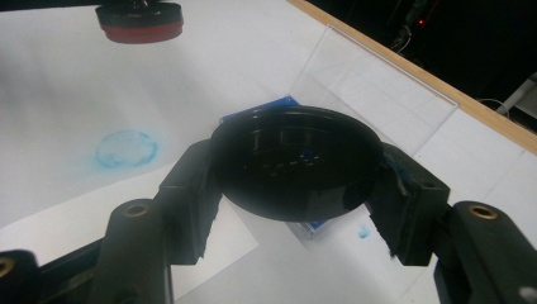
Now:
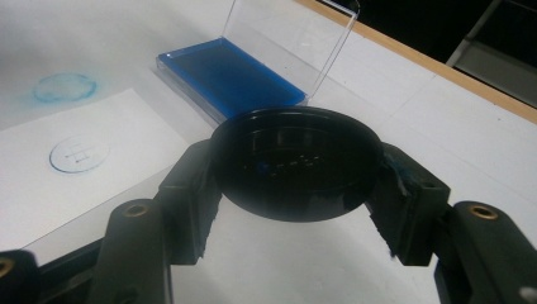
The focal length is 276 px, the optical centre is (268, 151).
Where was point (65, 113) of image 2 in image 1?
[125, 182]
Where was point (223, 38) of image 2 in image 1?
[289, 96]
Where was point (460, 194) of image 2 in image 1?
out of view
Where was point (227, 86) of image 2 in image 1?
hidden
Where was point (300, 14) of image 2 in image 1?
[385, 88]
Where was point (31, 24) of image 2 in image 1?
[100, 70]
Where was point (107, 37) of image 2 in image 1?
[170, 86]
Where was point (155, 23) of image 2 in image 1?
[217, 70]
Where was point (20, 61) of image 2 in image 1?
[87, 114]
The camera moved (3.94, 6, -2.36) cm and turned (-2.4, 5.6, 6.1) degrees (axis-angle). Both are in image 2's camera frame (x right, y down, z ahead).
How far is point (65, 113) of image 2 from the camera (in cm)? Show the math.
In image 1: (125, 182)
Lens distortion: small
Without the rotation = (125, 182) rotated by (2.4, -5.6, -6.1) degrees = (94, 189)
Disparity in y = 189 − 113 = 76 px
Pixels from centre = 189 − 151 = 38 px
Depth = (focal length × move down − pixels from centre × move ahead) / disparity = (276 × 6 − 38 × (-2.36)) / 76 = (1656 − (-89.68)) / 76 = 1745.68 / 76 = 23.0 cm
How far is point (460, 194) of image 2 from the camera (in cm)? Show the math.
In image 1: out of view, so can't triangulate
Depth by eye ≈ 23.6 cm
